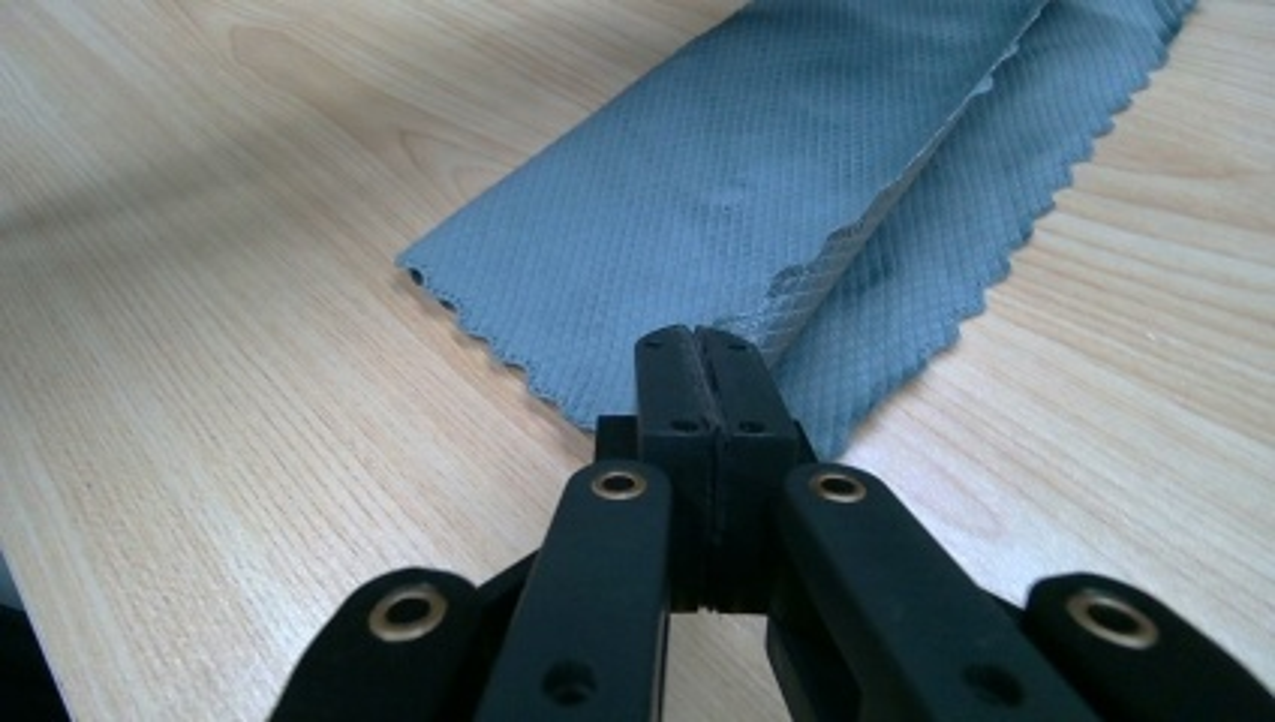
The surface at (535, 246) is 0.0 in above the table.
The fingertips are 1.0 in off the table.
